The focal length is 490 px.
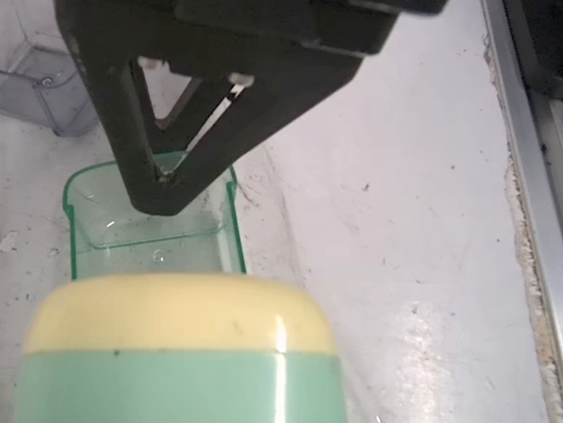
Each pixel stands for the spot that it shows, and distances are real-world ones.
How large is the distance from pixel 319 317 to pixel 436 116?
0.16 metres

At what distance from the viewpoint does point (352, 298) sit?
174mm

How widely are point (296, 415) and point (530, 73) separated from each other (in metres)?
0.21

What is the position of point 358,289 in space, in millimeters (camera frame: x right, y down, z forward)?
(23, 24, 177)

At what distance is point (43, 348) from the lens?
2.80 inches

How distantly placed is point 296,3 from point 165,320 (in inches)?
2.05

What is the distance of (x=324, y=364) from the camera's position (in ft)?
0.26

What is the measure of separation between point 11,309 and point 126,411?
0.11 metres

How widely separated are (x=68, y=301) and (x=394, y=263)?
0.13 metres

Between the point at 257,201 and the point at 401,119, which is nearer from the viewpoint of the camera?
the point at 257,201

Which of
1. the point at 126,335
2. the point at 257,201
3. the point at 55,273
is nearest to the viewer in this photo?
the point at 126,335

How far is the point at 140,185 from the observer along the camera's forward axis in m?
0.14

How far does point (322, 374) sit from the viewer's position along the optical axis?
3.10 inches

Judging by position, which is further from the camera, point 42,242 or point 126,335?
point 42,242

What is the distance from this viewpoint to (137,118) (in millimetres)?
119

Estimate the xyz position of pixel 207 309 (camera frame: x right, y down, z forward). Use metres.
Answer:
(-0.011, 0.014, 0.074)

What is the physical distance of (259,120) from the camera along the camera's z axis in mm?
127

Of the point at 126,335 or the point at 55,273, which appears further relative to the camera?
the point at 55,273

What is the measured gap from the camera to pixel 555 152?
220mm

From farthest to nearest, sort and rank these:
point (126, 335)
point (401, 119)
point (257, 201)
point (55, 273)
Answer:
point (401, 119) > point (257, 201) > point (55, 273) > point (126, 335)

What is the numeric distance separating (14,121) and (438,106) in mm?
177

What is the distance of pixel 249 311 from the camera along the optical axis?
7.6 centimetres

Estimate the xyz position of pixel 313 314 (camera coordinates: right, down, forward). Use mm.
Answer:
(4, 15, 83)
